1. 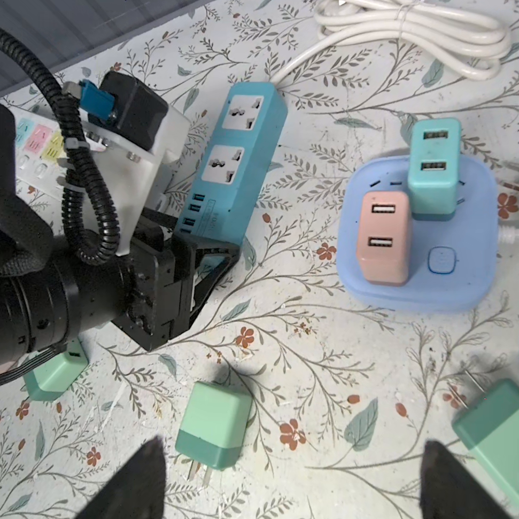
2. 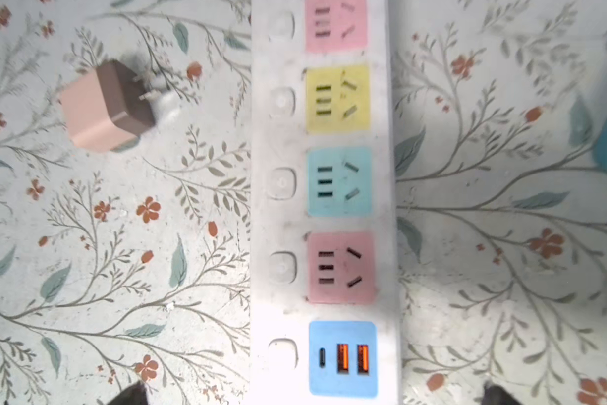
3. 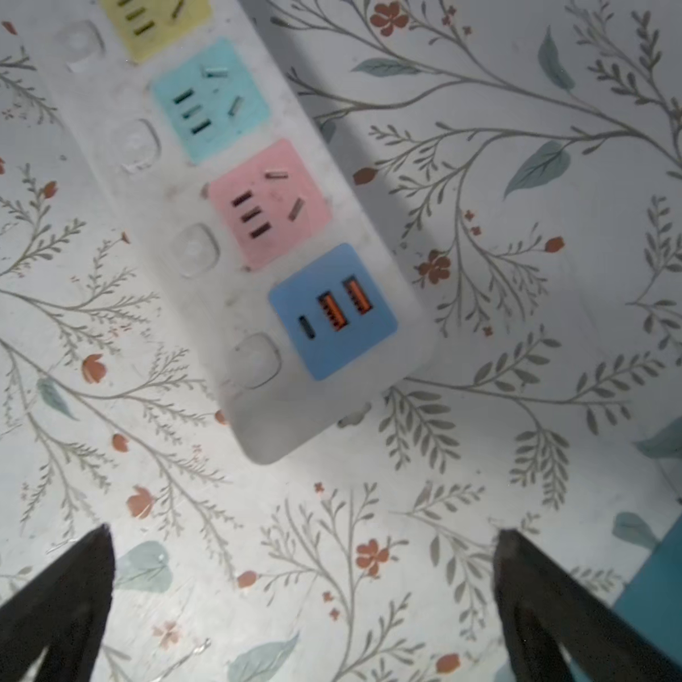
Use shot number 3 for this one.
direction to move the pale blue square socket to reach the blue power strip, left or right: right
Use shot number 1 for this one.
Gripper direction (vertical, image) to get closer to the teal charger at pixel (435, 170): up.
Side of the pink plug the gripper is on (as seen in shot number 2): right
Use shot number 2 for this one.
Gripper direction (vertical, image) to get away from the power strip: down.
